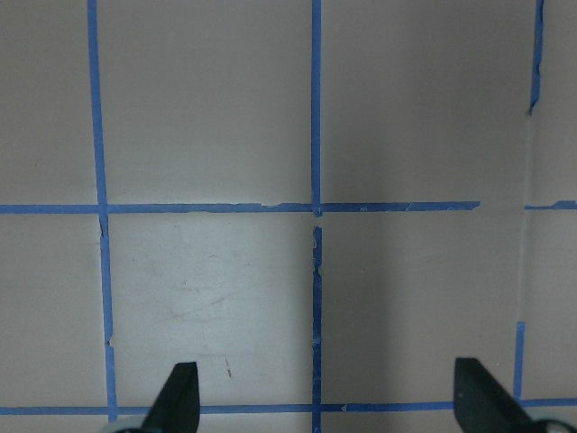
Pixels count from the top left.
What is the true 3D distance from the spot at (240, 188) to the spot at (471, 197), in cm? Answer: approx. 26.3 cm
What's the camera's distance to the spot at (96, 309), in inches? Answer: approx. 18.9 in
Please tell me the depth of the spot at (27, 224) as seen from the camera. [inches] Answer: approx. 18.5 in
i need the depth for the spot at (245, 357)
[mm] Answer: approx. 491 mm
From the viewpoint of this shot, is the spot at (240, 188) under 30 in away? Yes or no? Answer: yes
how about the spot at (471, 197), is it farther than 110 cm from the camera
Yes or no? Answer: no
